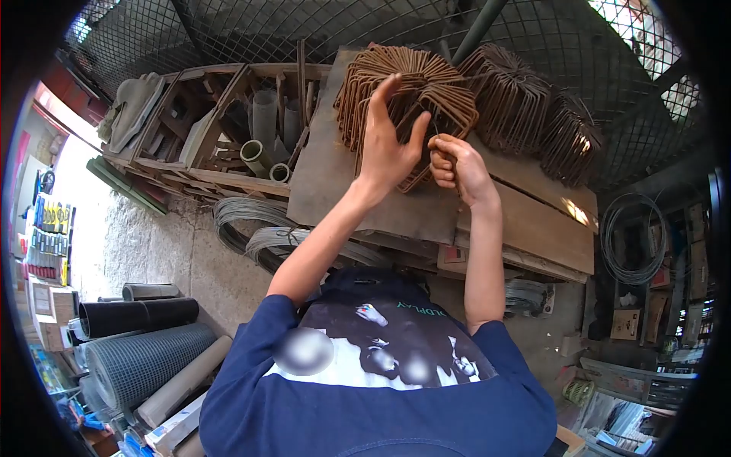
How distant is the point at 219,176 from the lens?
2.331 ft

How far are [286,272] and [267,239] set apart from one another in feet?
2.110

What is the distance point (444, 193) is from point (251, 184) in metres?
0.610

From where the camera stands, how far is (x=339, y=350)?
0.231m

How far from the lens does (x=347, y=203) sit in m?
0.317

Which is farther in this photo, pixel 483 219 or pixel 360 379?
pixel 483 219

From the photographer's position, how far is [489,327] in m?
0.331

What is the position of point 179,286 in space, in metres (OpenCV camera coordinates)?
(-1.481, 0.460, 1.356)

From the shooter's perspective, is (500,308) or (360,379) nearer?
(360,379)

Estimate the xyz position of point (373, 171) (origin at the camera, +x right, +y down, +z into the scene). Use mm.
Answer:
(7, -72, 294)

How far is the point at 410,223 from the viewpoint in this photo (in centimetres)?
47.7

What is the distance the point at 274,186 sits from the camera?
0.709 meters

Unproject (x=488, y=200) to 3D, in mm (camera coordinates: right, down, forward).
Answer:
(168, -38, 293)

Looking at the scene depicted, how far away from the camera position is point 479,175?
28.4 centimetres

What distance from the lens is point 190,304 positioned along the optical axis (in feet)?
3.976

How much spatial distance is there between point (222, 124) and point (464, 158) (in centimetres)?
100.1

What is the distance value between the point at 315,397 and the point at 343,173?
1.387ft

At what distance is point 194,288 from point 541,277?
212.3 centimetres

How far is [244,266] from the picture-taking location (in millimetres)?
1441

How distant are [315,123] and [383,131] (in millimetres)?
350

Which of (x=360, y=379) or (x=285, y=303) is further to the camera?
(x=285, y=303)
